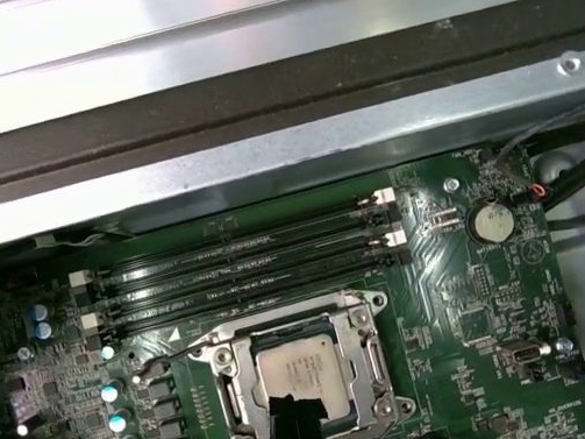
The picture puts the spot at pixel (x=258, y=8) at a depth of 25.8 centimetres.
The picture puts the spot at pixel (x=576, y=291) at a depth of 25.8 centimetres.
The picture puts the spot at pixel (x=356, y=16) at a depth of 26.1 centimetres.
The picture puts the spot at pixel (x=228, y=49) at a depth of 25.6 centimetres.
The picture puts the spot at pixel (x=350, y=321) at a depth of 22.5 centimetres.
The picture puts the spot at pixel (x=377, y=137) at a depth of 8.5 centimetres.
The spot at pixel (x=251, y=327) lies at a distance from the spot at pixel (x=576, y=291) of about 18.0 centimetres.
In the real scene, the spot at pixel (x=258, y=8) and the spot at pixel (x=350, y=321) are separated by 17.6 centimetres, point to point.
